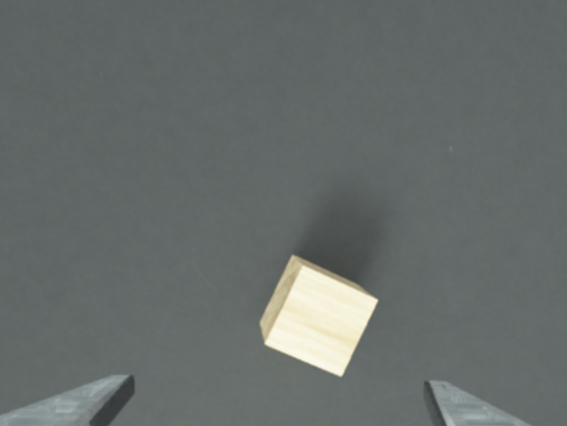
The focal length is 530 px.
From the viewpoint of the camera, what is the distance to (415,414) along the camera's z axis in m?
0.28

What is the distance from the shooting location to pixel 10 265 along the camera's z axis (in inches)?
10.19

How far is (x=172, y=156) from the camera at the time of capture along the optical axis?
0.864 feet

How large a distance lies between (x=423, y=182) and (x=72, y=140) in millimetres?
173

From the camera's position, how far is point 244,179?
0.27 metres

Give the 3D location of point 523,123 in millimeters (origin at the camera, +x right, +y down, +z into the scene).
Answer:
(131, -49, 281)

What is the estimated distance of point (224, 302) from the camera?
0.27 m

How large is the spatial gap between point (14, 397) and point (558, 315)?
0.29 meters

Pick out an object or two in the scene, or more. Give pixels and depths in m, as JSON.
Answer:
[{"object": "block", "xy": [316, 315], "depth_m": 0.236}]

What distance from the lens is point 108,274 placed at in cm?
26.3

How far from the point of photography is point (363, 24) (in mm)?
269

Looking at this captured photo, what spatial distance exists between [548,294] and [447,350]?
0.07m

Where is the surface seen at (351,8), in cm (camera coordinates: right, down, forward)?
(3.5, -10.2, 26.8)

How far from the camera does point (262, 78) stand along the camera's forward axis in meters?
0.27
